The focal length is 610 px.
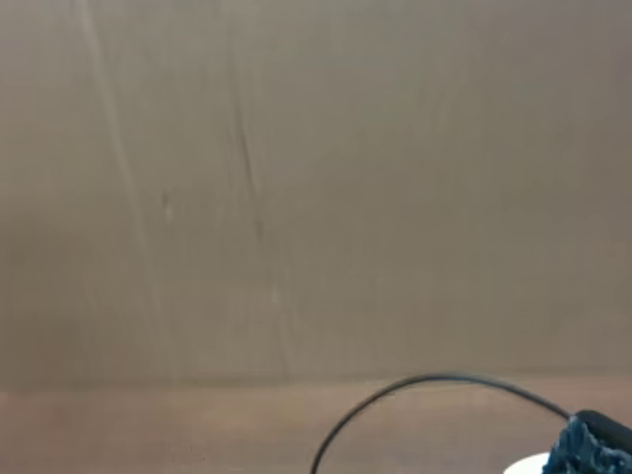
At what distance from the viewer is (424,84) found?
56.2 cm

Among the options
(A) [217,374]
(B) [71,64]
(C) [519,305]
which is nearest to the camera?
(B) [71,64]

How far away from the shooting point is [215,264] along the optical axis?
0.670 m

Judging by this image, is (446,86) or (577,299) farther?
(577,299)

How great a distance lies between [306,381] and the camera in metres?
0.710

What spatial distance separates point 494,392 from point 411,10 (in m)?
0.391

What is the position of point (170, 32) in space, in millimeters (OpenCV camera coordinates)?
(-141, -198, 571)

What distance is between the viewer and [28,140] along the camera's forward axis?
0.639 meters

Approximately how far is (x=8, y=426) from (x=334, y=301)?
42.3cm

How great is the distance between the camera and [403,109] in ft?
1.883

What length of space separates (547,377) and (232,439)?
0.337 meters

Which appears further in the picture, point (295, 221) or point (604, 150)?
point (295, 221)

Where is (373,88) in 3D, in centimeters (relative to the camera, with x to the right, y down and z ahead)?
(5.3, -13.9, 56.9)

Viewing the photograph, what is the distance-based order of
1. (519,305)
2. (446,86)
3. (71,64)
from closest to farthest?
1. (446,86)
2. (71,64)
3. (519,305)

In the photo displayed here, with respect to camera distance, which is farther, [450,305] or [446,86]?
[450,305]

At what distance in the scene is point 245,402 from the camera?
69.0 centimetres

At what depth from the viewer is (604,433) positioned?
0.090 meters

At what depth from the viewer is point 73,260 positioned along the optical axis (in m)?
0.693

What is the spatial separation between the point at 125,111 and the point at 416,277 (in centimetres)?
34.8

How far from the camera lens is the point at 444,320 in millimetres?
659

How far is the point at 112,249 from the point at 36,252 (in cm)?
10.1

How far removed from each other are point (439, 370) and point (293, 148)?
0.294 metres

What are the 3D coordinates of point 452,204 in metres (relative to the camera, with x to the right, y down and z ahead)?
(0.132, -0.033, 0.607)
